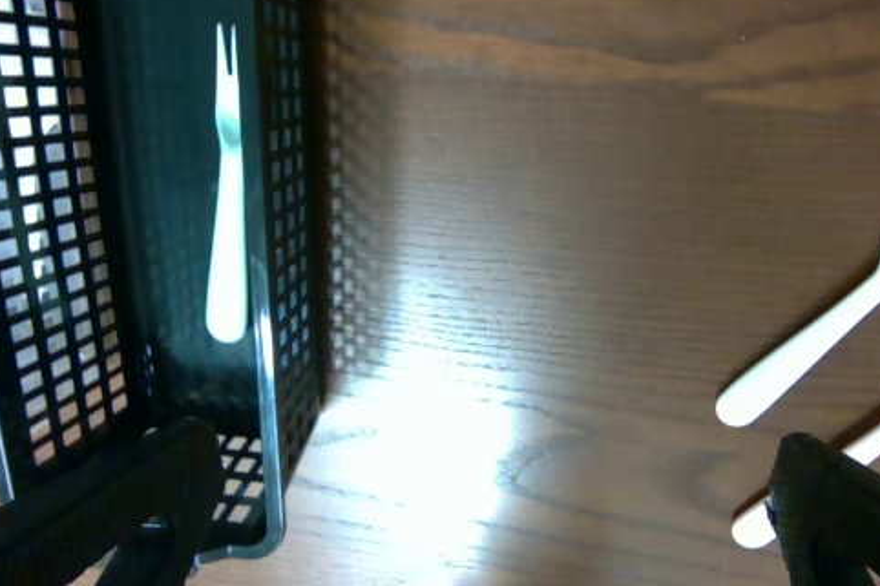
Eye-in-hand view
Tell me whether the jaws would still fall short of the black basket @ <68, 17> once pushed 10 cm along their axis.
Yes
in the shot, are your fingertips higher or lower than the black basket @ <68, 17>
In the shot, the fingertips appear lower than the black basket @ <68, 17>.
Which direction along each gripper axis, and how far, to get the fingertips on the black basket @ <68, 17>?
It's 19.0 cm left, 5.9 cm up and 20.9 cm forward in the gripper's frame.
